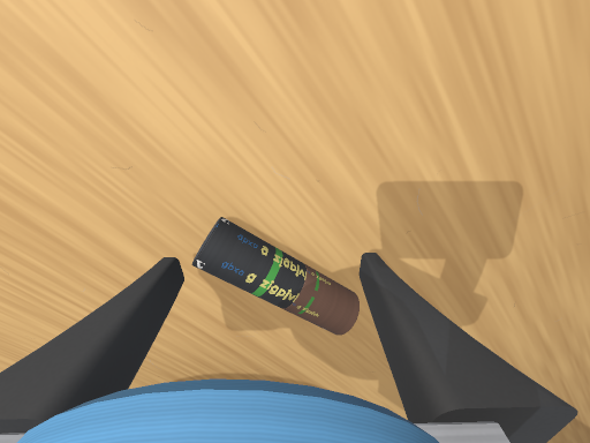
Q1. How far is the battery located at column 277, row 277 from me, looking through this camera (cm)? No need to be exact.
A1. 9

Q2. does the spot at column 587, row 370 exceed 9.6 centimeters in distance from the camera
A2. Yes

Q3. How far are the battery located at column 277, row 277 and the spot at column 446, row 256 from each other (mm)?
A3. 79

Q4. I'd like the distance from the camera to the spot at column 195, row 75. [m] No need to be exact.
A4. 0.07

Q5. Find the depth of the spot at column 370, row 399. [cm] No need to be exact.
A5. 18

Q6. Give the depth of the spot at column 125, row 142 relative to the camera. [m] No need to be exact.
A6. 0.08

